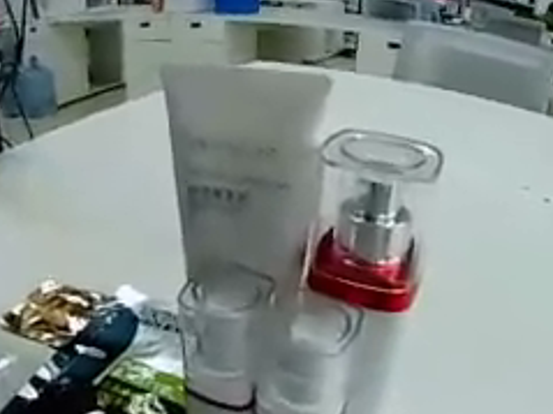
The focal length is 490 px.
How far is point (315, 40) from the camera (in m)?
3.593
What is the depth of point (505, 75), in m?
1.005
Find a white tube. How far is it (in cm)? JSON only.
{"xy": [246, 123], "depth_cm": 15.3}
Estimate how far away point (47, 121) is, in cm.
319.5
